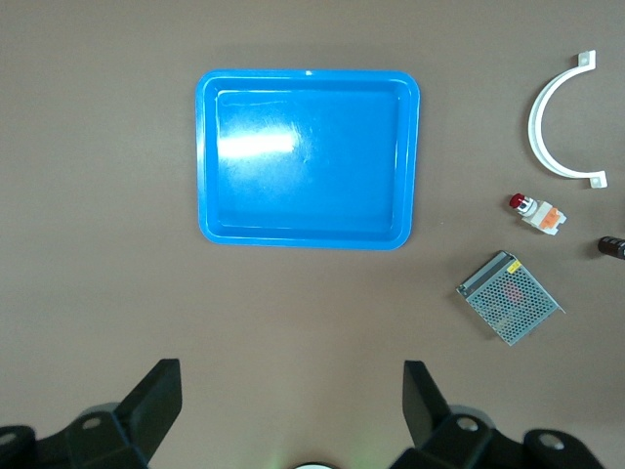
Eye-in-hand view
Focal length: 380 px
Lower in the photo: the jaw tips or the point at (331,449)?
the point at (331,449)
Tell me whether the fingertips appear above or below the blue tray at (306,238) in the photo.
below
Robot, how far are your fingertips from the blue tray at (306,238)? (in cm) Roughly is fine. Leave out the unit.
45
